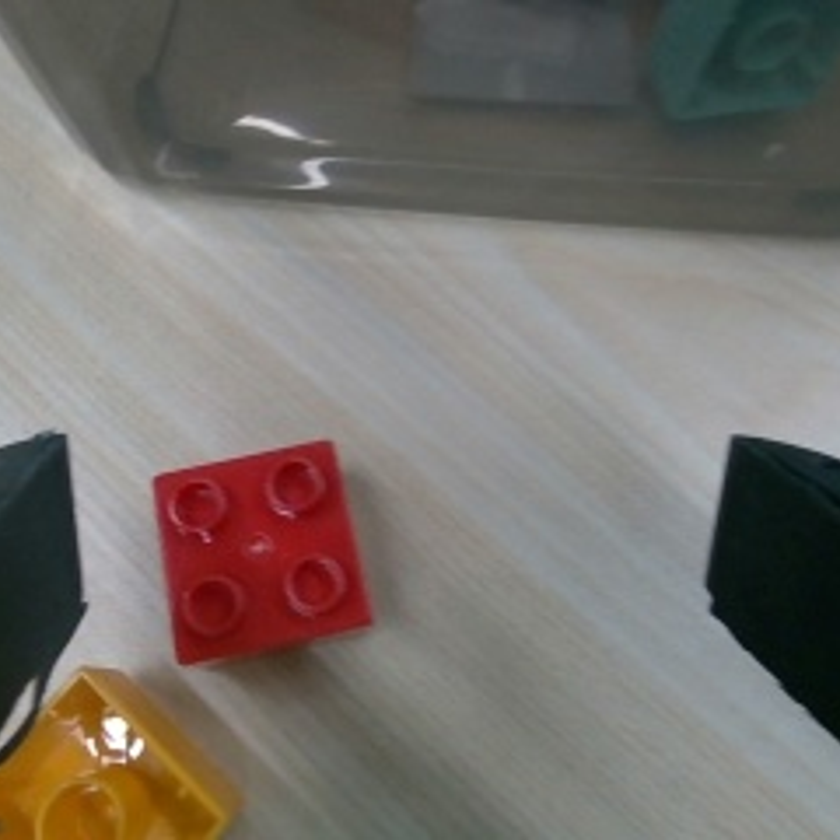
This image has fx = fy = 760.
A grasp on the red four-stud brick seen at (x=264, y=547) requires a jaw opening of about 31 mm.
The distance separating the orange brick seen at (x=96, y=782) and the red four-stud brick seen at (x=264, y=547) is roughly 43 mm.
